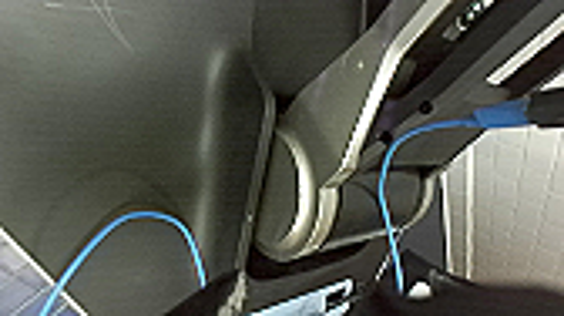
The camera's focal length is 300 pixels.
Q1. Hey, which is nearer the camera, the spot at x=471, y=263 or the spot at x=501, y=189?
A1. That's the spot at x=501, y=189.

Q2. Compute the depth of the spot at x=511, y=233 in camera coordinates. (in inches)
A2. 47.9 inches or so.

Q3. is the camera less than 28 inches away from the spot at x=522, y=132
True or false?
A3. False

